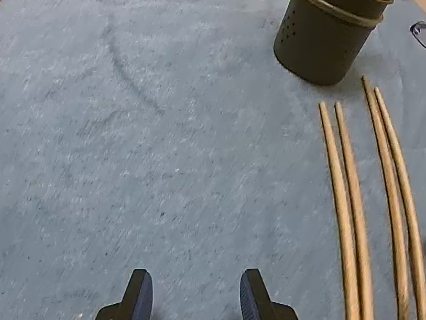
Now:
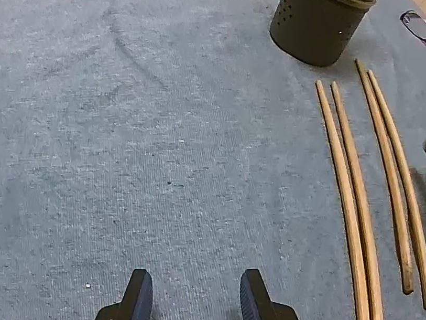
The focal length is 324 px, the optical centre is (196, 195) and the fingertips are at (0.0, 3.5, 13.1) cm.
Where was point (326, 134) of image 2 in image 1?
[327, 159]
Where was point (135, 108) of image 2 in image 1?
[130, 134]
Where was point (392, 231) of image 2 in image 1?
[391, 261]
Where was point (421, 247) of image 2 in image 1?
[420, 278]
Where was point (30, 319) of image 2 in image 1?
out of view
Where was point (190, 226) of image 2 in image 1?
[181, 259]
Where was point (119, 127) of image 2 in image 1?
[114, 155]
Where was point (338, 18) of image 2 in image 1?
[343, 36]
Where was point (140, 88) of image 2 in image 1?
[135, 113]
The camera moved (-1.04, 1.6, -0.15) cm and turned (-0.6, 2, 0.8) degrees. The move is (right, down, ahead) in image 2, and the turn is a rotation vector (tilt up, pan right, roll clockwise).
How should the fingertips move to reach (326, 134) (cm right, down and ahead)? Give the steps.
Match in image 1: (327, 159)
Lens distortion: too large to triangulate
Depth by eye ≈ 22.4 cm
Right of the camera ≈ 9.7 cm
Down from the camera ≈ -4.6 cm
Offset = (right, down, depth) − fingertips = (9.7, -4.6, 22.4) − (0.0, 3.5, 13.1) = (9.7, -8.1, 9.3) cm
Would closing now pinch that exact spot? no
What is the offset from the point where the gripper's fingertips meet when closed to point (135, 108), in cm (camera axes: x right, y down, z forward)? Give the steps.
Match in image 1: (130, 134)
Lens distortion: too large to triangulate
Depth by eye ≈ 20.4 cm
Right of the camera ≈ -4.0 cm
Down from the camera ≈ -5.7 cm
Offset = (right, down, depth) − fingertips = (-4.0, -5.7, 20.4) − (0.0, 3.5, 13.1) = (-4.0, -9.2, 7.3) cm
Would closing now pinch that exact spot? no
